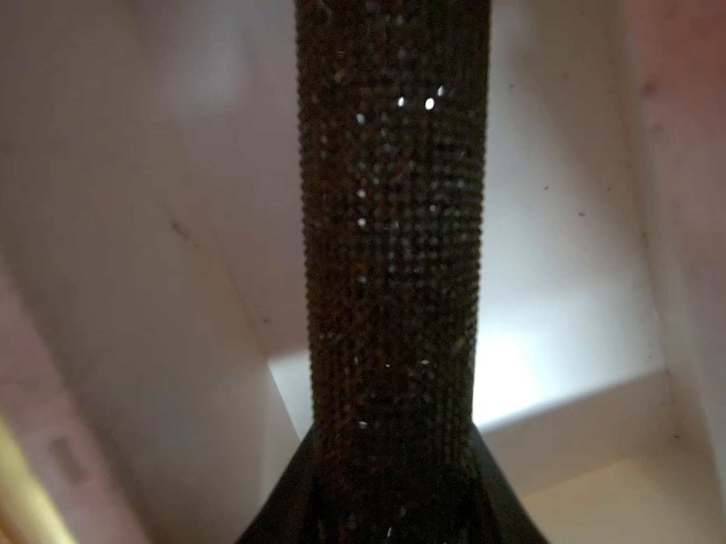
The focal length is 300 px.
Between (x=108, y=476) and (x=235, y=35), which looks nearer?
(x=108, y=476)

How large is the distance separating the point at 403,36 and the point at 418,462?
0.074 meters

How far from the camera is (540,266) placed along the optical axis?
115 millimetres

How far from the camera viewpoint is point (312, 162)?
0.061 metres

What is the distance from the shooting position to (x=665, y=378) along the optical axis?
119 mm

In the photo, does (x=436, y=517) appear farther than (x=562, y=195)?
No

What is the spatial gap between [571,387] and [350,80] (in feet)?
0.469

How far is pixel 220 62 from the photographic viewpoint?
11.1 centimetres

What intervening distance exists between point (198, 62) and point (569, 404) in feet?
0.644

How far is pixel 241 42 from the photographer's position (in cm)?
10.9

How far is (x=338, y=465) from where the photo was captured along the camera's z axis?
0.203 ft

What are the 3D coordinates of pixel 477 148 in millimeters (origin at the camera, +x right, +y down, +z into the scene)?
(23, -23, 59)

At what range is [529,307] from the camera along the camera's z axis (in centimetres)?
12.0

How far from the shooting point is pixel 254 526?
0.054m

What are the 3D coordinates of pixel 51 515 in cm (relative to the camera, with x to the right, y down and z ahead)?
(-5.9, 4.4, 6.5)

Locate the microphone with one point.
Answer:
[393, 225]

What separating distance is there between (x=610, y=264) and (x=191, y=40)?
0.174 meters
